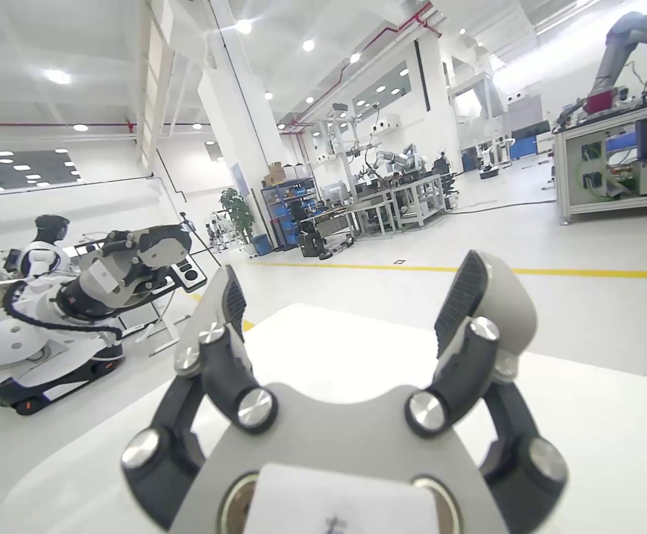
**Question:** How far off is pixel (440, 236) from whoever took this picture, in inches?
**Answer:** Roughly 132.0 inches from the viewpoint.

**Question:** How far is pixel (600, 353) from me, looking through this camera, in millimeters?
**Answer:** Its depth is about 1003 millimeters.

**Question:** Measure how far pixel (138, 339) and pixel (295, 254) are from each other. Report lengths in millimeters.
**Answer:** roughly 2972 millimeters

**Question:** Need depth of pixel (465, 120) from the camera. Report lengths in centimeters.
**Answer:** Approximately 1029.7 centimeters.

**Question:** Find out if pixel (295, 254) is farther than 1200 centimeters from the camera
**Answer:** No

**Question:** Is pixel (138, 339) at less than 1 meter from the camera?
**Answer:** No

